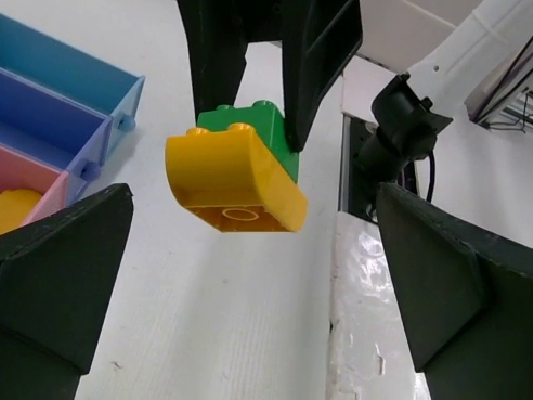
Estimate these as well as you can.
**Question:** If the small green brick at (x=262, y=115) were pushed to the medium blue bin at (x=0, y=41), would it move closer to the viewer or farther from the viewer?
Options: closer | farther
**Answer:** farther

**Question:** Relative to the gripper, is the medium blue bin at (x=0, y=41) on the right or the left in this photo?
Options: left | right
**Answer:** left

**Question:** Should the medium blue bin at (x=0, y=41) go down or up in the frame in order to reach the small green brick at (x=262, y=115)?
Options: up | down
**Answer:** down

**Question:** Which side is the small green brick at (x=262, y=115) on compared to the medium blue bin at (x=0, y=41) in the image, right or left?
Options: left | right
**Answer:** right

